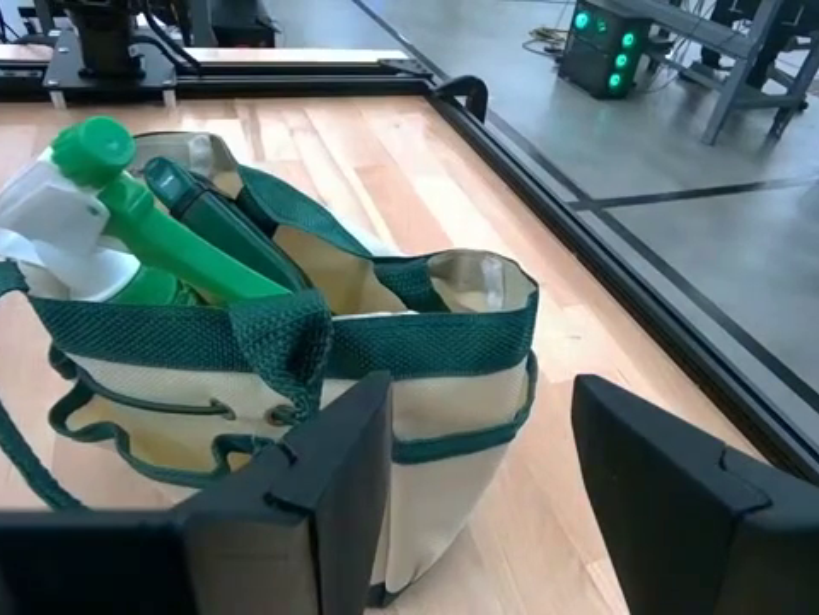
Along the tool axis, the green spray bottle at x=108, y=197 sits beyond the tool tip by two inches.
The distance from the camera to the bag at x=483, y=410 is seven inches.
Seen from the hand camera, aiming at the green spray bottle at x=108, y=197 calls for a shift up.
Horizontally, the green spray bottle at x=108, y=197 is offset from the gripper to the left.
